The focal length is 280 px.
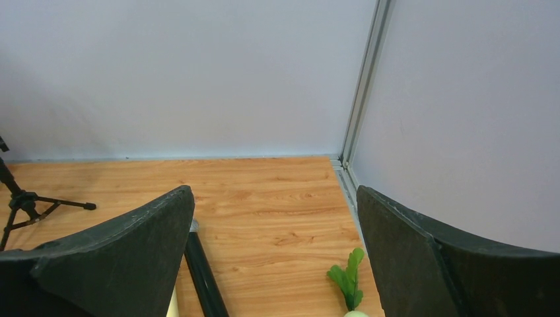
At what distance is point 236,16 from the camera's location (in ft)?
1.97

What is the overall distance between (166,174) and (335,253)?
45.6 cm

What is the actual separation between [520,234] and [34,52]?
35.63 inches

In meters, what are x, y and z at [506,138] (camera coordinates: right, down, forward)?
(0.278, -0.023, 0.340)

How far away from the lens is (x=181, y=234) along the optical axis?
12.5 centimetres

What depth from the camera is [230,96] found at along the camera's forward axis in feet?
2.32

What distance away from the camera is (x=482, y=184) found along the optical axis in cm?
37.7

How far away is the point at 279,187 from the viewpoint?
70.9 cm

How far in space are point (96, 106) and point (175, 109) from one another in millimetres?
189

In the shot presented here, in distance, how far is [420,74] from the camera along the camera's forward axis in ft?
1.64

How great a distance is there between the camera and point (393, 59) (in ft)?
1.92

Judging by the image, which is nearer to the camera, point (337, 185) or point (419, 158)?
point (419, 158)

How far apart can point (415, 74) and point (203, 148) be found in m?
0.55

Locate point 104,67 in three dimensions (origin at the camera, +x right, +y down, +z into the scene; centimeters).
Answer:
(-38.8, -20.2, 63.2)

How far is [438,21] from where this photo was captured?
45.3 cm

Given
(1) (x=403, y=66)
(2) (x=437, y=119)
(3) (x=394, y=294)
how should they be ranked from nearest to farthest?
(3) (x=394, y=294), (2) (x=437, y=119), (1) (x=403, y=66)

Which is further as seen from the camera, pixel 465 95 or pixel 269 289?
pixel 269 289

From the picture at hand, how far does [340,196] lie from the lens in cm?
69.5

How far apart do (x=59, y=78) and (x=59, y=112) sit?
3.69 inches

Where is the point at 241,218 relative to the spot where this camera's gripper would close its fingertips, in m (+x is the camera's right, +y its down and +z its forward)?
(-0.073, 0.118, 0.474)

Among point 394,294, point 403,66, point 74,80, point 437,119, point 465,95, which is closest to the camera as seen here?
point 394,294

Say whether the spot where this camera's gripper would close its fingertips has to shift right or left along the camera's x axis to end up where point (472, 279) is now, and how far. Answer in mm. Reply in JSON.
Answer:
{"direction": "right", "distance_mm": 48}

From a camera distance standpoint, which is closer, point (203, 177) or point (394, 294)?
point (394, 294)

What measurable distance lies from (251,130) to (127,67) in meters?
0.33

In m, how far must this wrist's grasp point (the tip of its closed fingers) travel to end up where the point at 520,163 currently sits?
0.34

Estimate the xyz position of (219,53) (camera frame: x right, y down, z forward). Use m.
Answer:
(-0.131, -0.235, 0.644)

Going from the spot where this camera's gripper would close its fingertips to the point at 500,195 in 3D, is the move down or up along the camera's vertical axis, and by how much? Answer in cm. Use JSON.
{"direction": "down", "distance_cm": 3.1}
